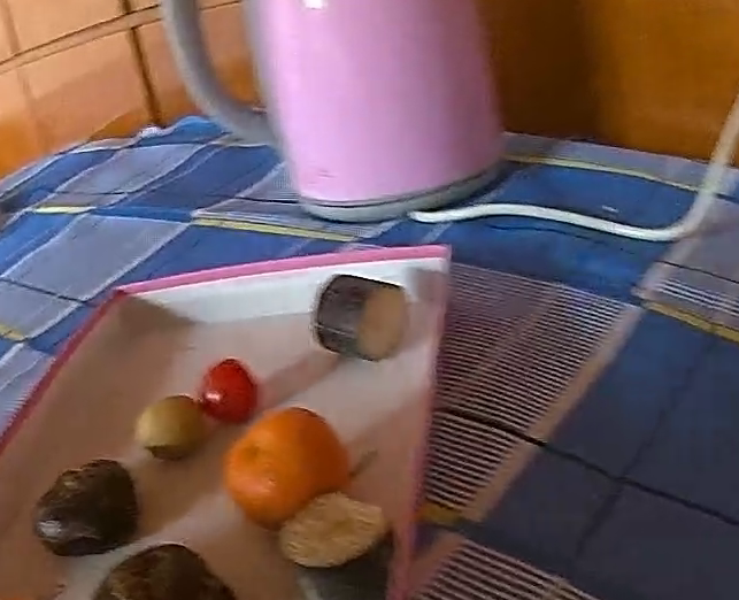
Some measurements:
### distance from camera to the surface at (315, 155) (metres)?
0.458 m

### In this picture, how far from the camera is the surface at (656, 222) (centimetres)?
40.0 cm

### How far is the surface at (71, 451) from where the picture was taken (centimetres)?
30.9 cm

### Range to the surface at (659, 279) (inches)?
13.5 in

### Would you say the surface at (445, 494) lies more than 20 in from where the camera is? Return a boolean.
False

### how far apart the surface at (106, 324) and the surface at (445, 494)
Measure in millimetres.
225 mm

